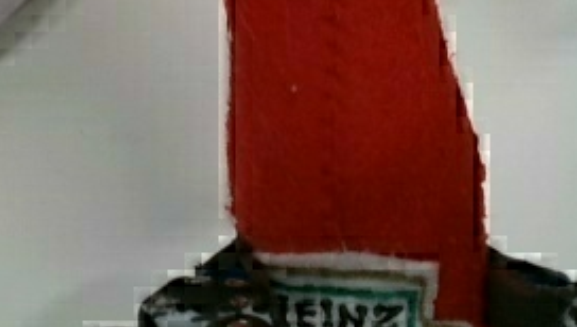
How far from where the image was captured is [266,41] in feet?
0.478

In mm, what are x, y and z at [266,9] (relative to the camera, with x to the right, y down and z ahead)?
(-5, -34, 146)

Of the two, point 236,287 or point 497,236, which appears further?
point 497,236

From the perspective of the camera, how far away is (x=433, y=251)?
0.148 metres

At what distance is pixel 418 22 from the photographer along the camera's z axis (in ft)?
0.490

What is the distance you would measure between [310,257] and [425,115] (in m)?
0.041

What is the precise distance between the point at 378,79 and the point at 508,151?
0.640 feet

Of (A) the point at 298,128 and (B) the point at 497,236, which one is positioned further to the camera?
(B) the point at 497,236

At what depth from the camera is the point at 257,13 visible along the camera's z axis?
146 millimetres

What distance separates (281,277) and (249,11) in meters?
0.059

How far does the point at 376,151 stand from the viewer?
0.146 metres

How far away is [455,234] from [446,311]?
1.7 cm

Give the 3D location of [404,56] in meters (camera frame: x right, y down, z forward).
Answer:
(0.026, -0.024, 0.148)

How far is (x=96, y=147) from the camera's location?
1.018ft

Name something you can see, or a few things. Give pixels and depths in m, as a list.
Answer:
- ketchup [346, 96]: 0.146 m

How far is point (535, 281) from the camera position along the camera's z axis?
142 mm

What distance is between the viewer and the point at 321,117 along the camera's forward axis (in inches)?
5.69
